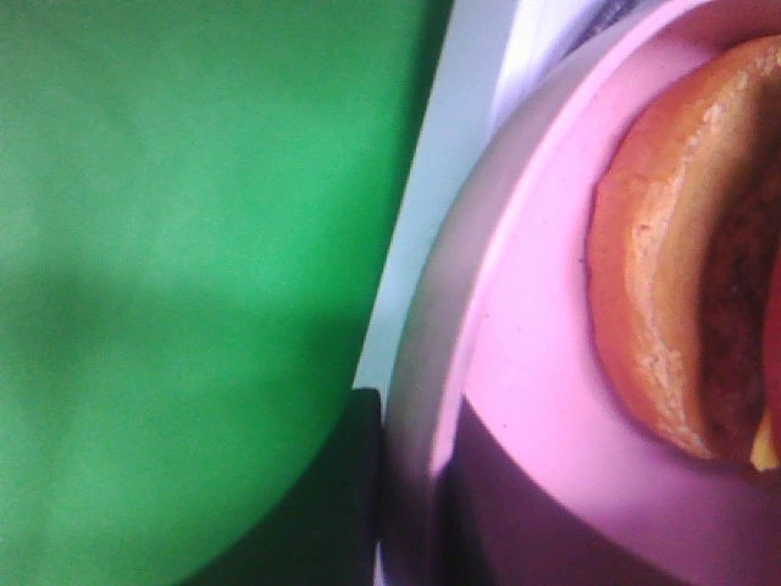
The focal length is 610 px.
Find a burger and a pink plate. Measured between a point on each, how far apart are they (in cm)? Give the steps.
Burger: pixel (683, 269), depth ≈ 12.9 cm
Pink plate: pixel (525, 342), depth ≈ 13.9 cm
Gap in the image plane ≈ 3.5 cm
Depth gap = 13.9 - 12.9 = 1.0 cm
Distance = √(gap in the image plane² + depth gap²) = √(3.5² + 1.0²) = 3.6 cm
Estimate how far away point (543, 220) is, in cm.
13.7
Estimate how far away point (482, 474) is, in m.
0.08
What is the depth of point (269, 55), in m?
0.16
